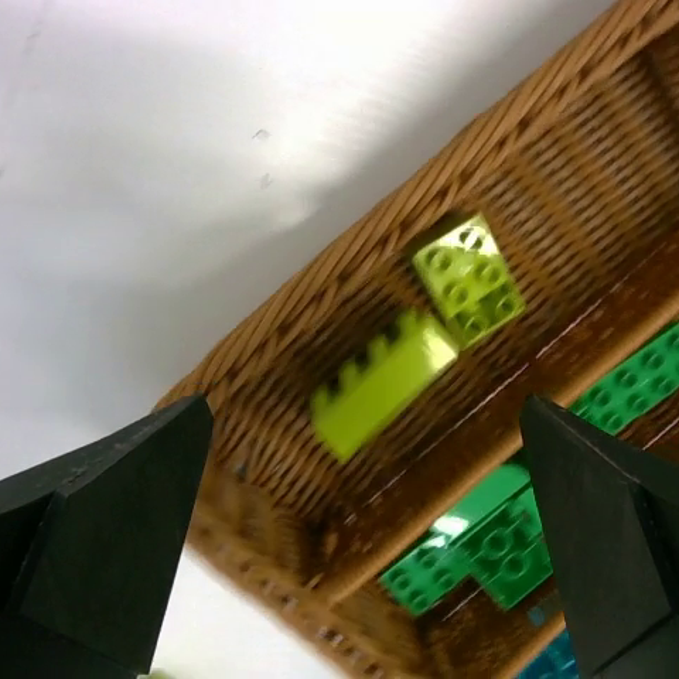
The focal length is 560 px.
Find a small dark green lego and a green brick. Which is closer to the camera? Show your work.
Small dark green lego: at (668, 361), depth ≈ 27.3 cm
Green brick: at (378, 382), depth ≈ 21.7 cm
Depths: 21.7 < 27.3
Closer: green brick
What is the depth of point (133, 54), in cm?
20.4
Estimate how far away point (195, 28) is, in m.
0.21
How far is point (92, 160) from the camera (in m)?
0.21
